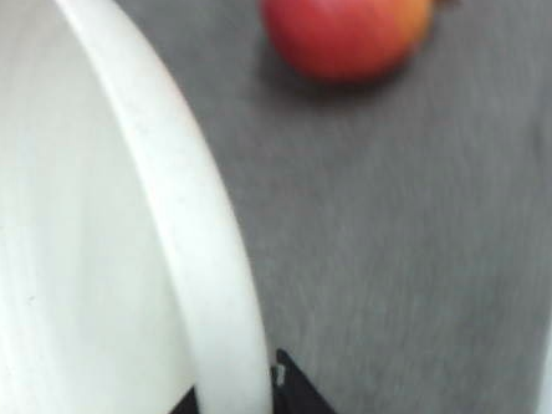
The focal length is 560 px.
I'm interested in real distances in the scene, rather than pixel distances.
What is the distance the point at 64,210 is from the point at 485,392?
0.556ft

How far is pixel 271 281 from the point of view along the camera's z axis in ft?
0.86

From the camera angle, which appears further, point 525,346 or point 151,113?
point 525,346

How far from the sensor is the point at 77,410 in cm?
20.6

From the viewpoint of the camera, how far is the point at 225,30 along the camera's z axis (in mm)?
344

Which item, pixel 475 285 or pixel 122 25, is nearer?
pixel 122 25

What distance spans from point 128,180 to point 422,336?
0.14 meters

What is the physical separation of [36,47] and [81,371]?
0.375 ft

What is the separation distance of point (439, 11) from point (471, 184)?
0.10 meters

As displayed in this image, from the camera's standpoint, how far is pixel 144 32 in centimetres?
36.7

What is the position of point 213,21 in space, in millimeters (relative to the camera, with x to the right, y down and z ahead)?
(-38, -113, 350)

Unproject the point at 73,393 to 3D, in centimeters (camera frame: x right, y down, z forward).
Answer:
(-7.6, 7.0, 20.8)

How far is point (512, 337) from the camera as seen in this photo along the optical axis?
0.722 ft

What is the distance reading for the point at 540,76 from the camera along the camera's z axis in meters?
0.26

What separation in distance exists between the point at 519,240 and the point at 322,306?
0.09 m

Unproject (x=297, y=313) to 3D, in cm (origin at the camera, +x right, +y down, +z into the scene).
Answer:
(1.0, 4.8, 25.1)

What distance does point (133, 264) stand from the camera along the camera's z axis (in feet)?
0.58

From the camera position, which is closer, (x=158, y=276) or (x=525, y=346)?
(x=158, y=276)

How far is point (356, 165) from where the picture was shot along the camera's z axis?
0.895 feet

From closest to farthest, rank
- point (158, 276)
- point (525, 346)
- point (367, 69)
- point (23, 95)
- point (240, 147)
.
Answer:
point (158, 276) → point (23, 95) → point (525, 346) → point (367, 69) → point (240, 147)

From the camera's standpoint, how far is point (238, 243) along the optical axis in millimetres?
88

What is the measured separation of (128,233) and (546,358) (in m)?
0.16

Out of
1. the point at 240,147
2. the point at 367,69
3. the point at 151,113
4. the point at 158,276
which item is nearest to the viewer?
the point at 151,113
